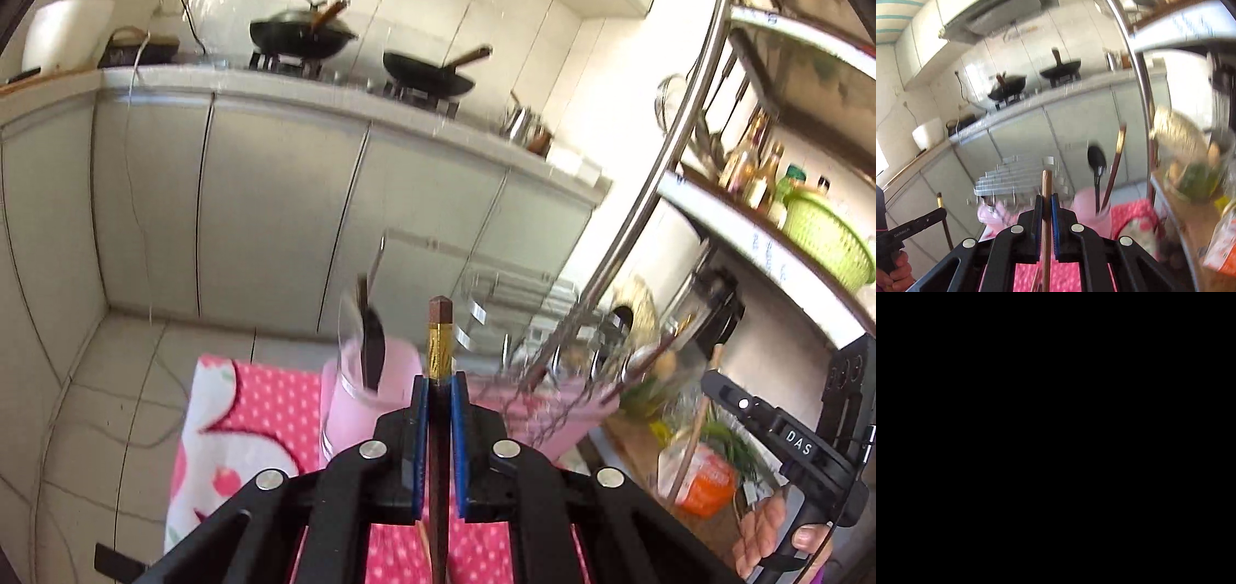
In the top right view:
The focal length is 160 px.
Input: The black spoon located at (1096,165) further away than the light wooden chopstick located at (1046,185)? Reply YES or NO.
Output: YES
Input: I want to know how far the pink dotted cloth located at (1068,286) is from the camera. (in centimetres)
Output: It's roughly 22.0 centimetres from the lens.
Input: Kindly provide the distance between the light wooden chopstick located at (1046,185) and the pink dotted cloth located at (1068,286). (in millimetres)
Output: Straight line: 277 millimetres.
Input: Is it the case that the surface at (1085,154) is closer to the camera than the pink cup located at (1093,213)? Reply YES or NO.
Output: NO
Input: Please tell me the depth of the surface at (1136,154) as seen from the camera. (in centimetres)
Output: Somewhere near 90.6 centimetres.
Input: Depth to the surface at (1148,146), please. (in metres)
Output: That's 0.405 metres.
